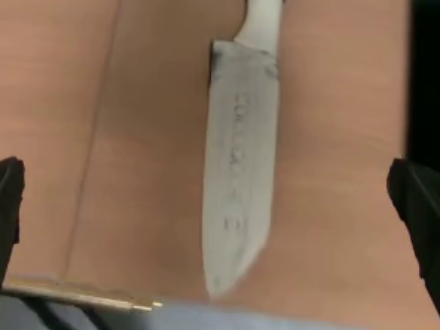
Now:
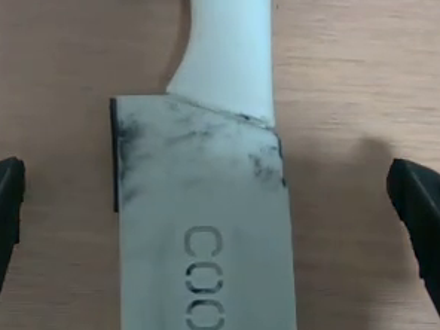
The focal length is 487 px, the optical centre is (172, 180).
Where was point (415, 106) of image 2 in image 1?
[349, 52]
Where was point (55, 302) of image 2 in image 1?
[177, 116]
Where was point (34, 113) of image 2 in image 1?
[174, 40]
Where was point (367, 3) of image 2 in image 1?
[334, 3]
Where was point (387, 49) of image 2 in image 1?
[340, 26]
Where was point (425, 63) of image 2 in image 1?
[358, 33]
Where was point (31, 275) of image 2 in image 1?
[168, 105]
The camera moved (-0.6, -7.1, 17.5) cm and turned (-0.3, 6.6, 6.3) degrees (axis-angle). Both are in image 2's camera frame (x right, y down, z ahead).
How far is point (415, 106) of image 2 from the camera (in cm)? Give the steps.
In image 1: (349, 52)
Lens distortion: small
With the camera's turn undone = (349, 52) rotated by (0.3, -6.6, -6.3) degrees = (274, 38)
Shift in x = 274 - 415 = -141 px
Pixels from centre = 274 - 172 = 102 px
Depth = (focal length * move right - pixels from centre * move ahead) / shift = (487 * (-0.6) - 102 * 17.5) / (-141) = (-292.2 - 1785) / (-141) = -2077.2 / (-141) = 14.7 cm
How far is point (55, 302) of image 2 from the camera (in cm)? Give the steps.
In image 1: (177, 116)
Lens distortion: small
With the camera's turn undone = (177, 116) rotated by (0.3, -6.6, -6.3) degrees = (114, 116)
Shift in y = 116 - 302 = -186 px
Pixels from centre = 116 - 180 = -64 px
Depth = (focal length * move down - pixels from centre * move ahead) / shift = (487 * (-7.1) - (-64) * 17.5) / (-186) = (-3457.7 - (-1120)) / (-186) = -2337.7 / (-186) = 12.6 cm
